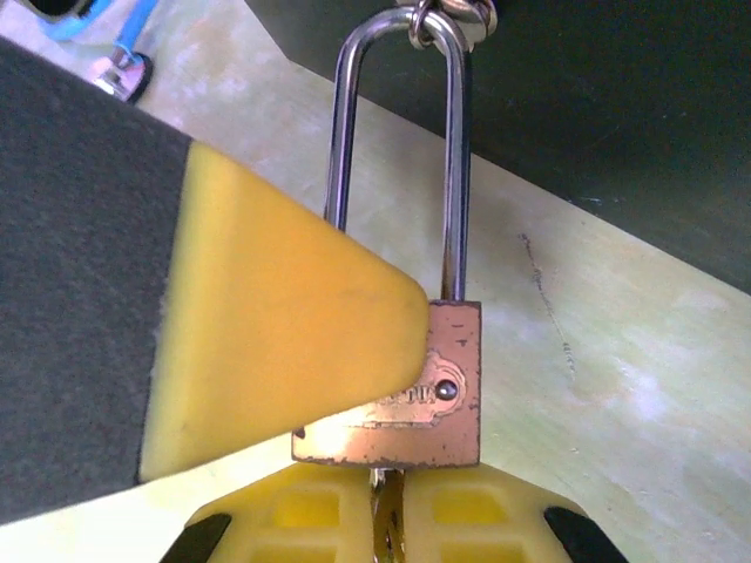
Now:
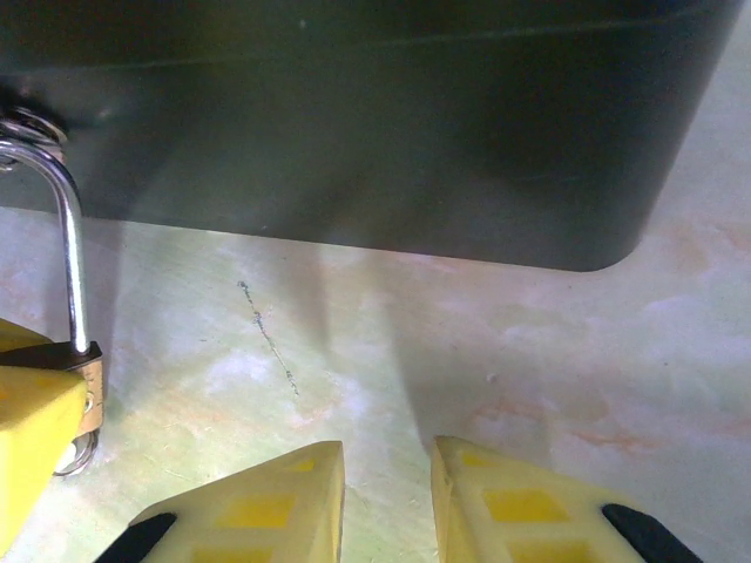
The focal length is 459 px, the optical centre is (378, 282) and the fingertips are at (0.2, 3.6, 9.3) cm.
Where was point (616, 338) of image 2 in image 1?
out of view
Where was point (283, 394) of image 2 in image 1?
[555, 365]
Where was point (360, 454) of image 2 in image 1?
[645, 460]
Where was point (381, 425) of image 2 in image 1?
[680, 438]
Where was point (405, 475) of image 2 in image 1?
[702, 502]
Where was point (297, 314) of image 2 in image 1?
[589, 287]
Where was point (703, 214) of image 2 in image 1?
out of view
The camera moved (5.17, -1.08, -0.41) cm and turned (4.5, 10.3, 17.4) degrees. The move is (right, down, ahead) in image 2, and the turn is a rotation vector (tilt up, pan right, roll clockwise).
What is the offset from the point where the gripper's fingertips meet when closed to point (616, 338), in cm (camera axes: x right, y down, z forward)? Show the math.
Match in image 1: out of view, so can't triangulate
Estimated depth ~ 9.3 cm
Right of the camera = (x - centre x) * depth / focal length = (616 - 378) * 9.3 / 459 = 4.8 cm
Down from the camera = (y - centre y) * depth / focal length = (338 - 282) * 9.3 / 459 = 1.1 cm
From the fingertips = (right, down, depth) - fingertips = (4.8, 1.1, 9.3) - (0.2, 3.6, 9.3) = (4.6, -2.5, 0.0) cm
Between the fingers? no
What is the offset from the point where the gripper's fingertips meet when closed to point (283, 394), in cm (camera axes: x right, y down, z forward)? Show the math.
Match in image 1: (555, 365)
Lens distortion: small
Corrected for the turn = (555, 365) rotated by (-4.5, -10.3, -17.4) degrees = (489, 354)
Disparity in x = 489 - 283 = 206 px
Pixels from centre = 489 - 378 = 111 px
Depth = (focal length * move right - pixels from centre * move ahead) / disparity = (459 * 5.17 - 111 * (-0.41)) / 206 = (2373.03 - (-45.51)) / 206 = 2418.54 / 206 = 11.7 cm
Right of the camera = (x - centre x) * depth / focal length = (283 - 378) * 11.7 / 459 = -2.4 cm
Down from the camera = (y - centre y) * depth / focal length = (394 - 282) * 11.7 / 459 = 2.9 cm
From the fingertips = (right, down, depth) - fingertips = (-2.4, 2.9, 11.7) - (0.2, 3.6, 9.3) = (-2.6, -0.7, 2.4) cm
Between the fingers? no
